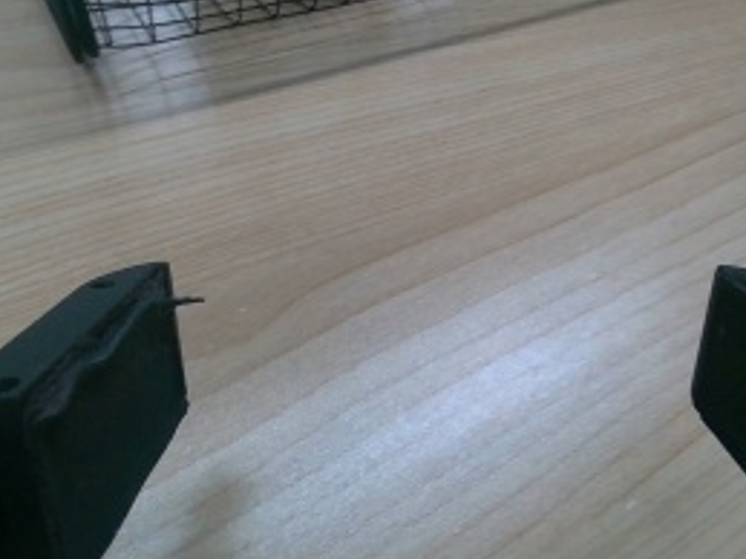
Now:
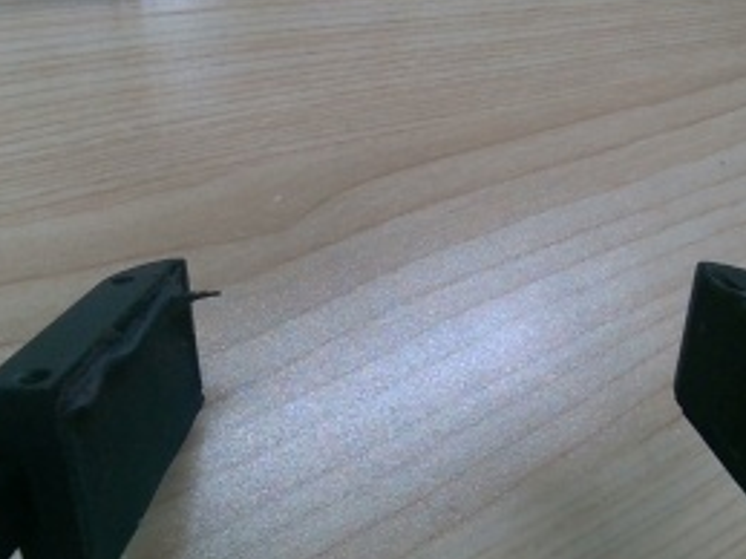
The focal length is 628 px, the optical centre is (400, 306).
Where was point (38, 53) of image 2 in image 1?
[27, 194]
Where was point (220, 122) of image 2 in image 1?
[190, 240]
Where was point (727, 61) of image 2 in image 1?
[679, 117]
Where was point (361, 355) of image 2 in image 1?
[324, 455]
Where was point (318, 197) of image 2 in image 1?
[281, 303]
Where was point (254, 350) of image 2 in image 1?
[225, 458]
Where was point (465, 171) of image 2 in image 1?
[420, 261]
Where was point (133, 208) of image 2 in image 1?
hidden
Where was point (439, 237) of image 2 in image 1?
[396, 330]
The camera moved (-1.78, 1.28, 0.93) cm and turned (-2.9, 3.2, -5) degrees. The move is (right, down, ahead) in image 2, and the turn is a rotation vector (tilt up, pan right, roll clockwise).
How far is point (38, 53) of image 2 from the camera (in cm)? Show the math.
Same point in image 1: (27, 194)
Lens distortion: small
With the camera's turn undone = (27, 194) rotated by (2.9, -3.2, 5) degrees = (-14, 121)
Disparity in y = 121 - 53 = 68 px
Pixels from centre = 121 - 306 = -185 px
Depth = (focal length * move down - pixels from centre * move ahead) / disparity = (628 * 1.28 - (-185) * 0.93) / 68 = (803.84 - (-172.05)) / 68 = 975.89 / 68 = 14.4 cm
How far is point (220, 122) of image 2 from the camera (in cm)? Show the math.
Same point in image 1: (190, 240)
Lens distortion: small
With the camera's turn undone = (190, 240) rotated by (2.9, -3.2, 5) degrees = (157, 186)
Disparity in y = 186 - 122 = 64 px
Pixels from centre = 186 - 306 = -120 px
Depth = (focal length * move down - pixels from centre * move ahead) / disparity = (628 * 1.28 - (-120) * 0.93) / 64 = (803.84 - (-111.6)) / 64 = 915.44 / 64 = 14.3 cm
